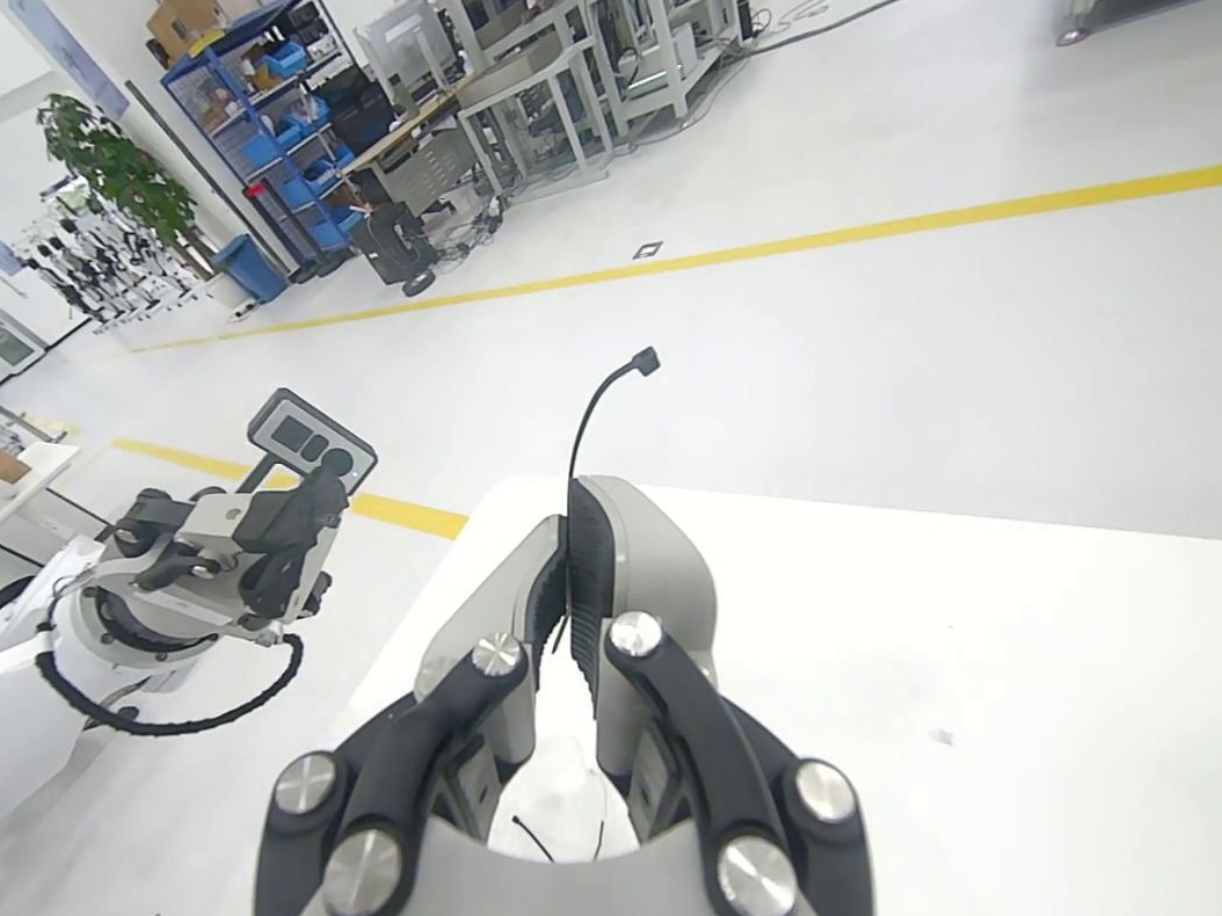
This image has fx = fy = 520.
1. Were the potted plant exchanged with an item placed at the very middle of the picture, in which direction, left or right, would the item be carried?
Left.
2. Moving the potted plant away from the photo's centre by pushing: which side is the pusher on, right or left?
Right.
